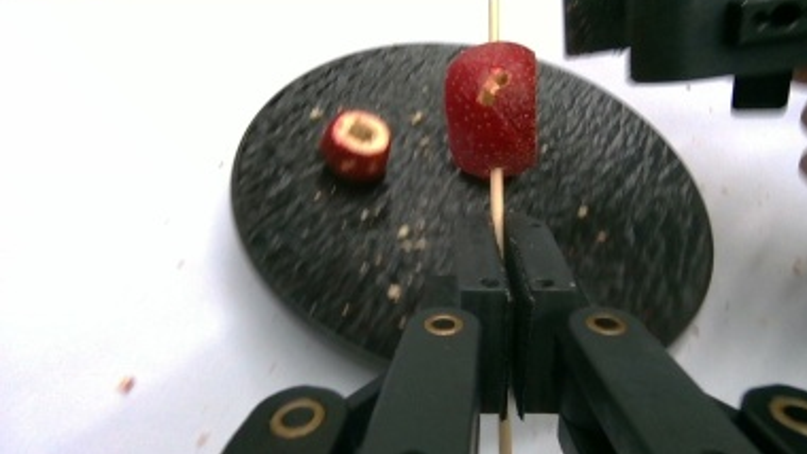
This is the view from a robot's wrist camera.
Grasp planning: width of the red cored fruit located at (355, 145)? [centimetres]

2.9 centimetres

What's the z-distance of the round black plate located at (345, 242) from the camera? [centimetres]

18.0 centimetres

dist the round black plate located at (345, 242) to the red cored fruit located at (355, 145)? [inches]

1.7 inches

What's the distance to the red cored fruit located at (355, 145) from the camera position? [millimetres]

192 millimetres

